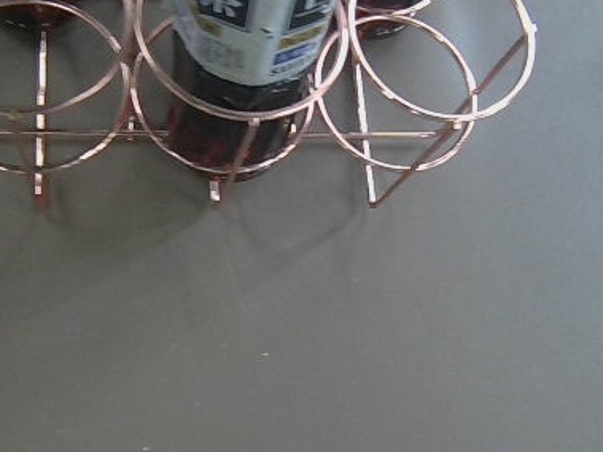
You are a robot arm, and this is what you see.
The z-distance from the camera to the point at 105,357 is 14.2 inches.
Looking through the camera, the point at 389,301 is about 16.0 inches away.
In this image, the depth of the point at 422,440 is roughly 15.2 inches.
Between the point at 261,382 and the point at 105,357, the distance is 3.1 inches.
